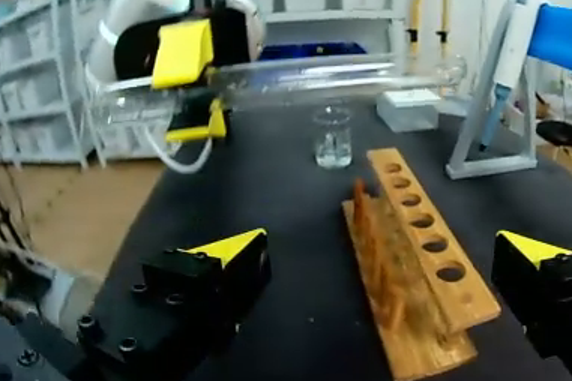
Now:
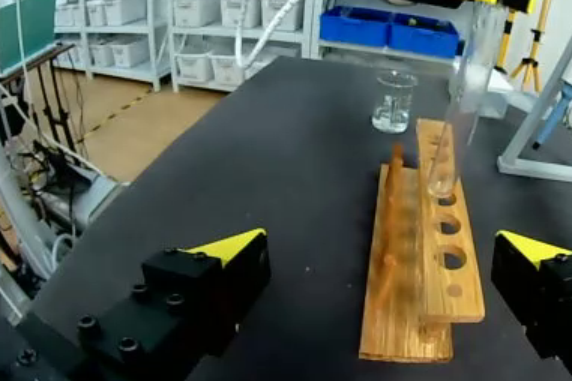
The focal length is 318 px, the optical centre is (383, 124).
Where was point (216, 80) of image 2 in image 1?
[142, 147]
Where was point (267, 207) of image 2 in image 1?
hidden
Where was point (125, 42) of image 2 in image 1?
[45, 124]
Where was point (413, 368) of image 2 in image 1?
[445, 375]
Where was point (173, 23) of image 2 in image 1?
[87, 96]
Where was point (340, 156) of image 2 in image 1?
[299, 204]
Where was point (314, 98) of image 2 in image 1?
[253, 150]
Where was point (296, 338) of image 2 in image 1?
out of view
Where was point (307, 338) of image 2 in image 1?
out of view
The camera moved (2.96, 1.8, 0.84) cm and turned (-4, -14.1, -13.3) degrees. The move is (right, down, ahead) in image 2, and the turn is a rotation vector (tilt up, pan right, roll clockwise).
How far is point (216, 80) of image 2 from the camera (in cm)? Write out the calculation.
Same point in image 1: (142, 147)
Lens distortion: too large to triangulate
Depth by eye: about 210.0 cm
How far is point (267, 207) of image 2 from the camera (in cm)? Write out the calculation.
Same point in image 1: hidden, so can't triangulate
Depth by eye: about 31.7 cm
